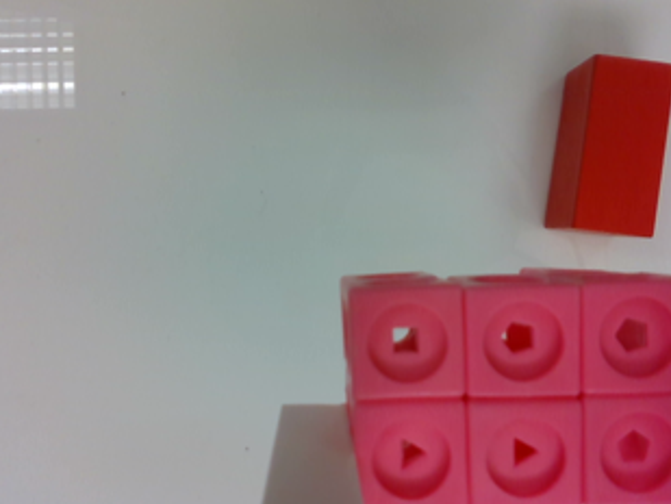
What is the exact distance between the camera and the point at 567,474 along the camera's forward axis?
0.104 meters

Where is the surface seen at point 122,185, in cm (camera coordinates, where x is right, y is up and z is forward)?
(-8.0, 2.5, 25.3)

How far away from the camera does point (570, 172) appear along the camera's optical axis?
9.29 inches

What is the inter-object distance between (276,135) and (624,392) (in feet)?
0.578

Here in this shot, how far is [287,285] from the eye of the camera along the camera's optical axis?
25.5cm

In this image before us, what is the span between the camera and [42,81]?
0.251 metres

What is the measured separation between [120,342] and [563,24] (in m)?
0.206

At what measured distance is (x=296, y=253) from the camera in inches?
10.03

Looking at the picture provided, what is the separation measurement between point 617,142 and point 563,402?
150 millimetres

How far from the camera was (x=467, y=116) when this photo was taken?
0.832ft

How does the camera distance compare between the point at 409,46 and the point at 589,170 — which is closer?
the point at 589,170

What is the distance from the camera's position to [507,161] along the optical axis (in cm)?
25.5

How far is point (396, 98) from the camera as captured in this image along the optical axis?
0.253 metres

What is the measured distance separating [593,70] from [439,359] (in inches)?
6.44

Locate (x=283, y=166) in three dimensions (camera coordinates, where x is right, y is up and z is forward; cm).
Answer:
(-2.0, 3.3, 25.3)

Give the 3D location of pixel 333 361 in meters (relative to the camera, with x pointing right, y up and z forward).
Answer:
(-0.001, -0.042, 0.256)

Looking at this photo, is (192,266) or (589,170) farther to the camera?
(192,266)

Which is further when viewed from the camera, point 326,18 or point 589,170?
point 326,18

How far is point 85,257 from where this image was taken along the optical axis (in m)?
0.254

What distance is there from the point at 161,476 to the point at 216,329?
0.060 m

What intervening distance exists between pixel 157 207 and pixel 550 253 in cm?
15.1
